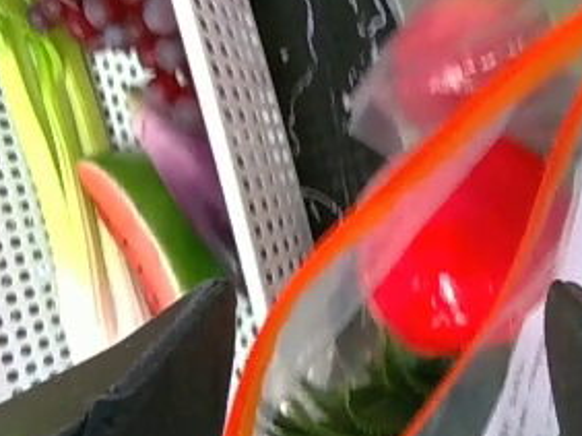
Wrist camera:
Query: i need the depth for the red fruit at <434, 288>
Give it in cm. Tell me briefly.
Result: 26.3 centimetres or so.
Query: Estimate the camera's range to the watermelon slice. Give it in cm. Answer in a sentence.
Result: I'd say 44.6 centimetres.
